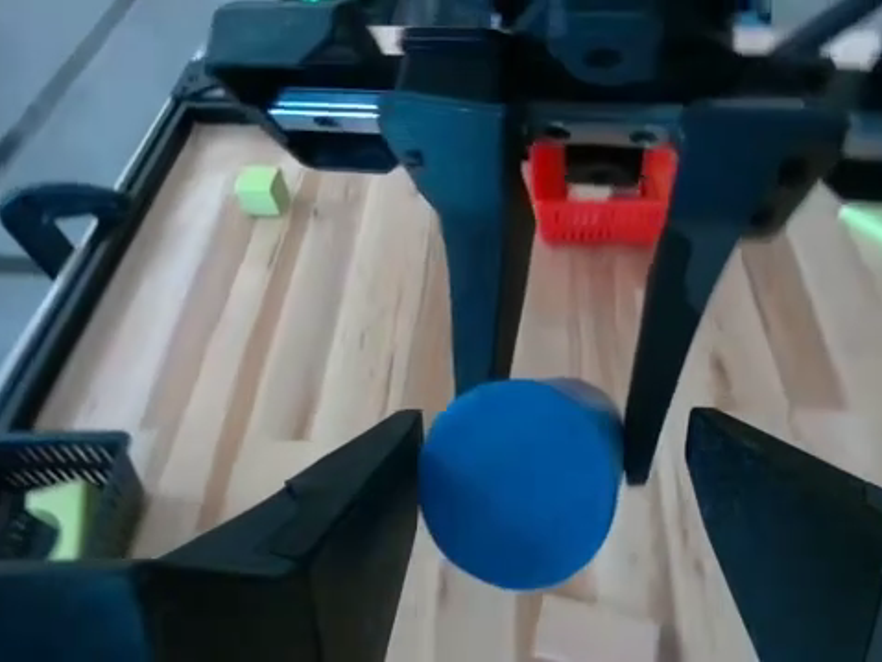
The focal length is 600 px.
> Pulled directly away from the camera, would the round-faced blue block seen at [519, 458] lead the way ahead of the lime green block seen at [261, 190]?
no
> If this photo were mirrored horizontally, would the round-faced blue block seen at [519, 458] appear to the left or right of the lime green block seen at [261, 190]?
left
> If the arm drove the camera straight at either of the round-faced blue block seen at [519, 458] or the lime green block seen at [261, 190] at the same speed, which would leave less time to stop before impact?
the round-faced blue block
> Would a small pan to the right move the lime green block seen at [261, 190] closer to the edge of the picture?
yes
